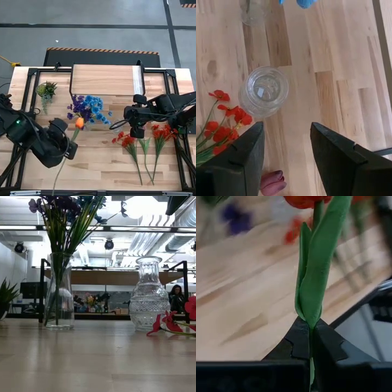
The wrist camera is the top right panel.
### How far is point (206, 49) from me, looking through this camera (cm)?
roughly 31.3 cm

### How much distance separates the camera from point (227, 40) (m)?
roughly 0.325 m

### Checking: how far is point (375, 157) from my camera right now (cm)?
roughly 6.6 cm

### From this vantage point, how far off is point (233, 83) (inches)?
roughly 12.6 in

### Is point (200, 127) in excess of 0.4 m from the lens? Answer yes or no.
no

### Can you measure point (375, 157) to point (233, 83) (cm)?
roughly 29.6 cm

